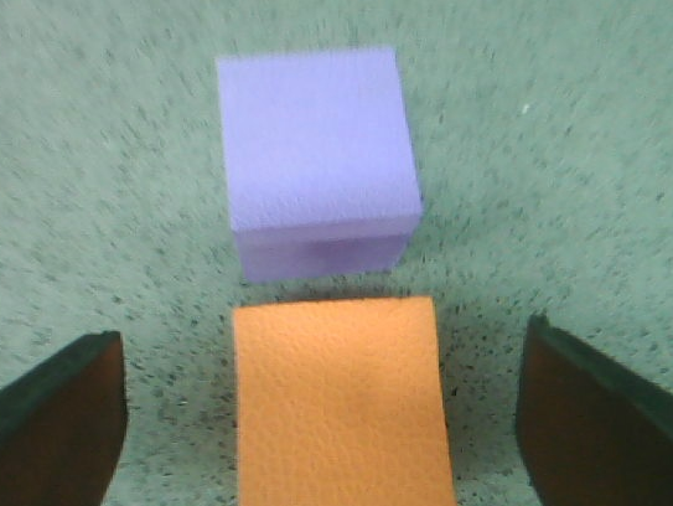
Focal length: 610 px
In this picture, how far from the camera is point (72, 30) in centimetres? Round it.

27

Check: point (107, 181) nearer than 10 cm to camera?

Nope

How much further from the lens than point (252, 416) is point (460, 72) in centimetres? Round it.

11

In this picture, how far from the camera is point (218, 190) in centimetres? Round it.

25

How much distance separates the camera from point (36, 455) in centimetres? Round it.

8

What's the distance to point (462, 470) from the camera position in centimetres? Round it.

22

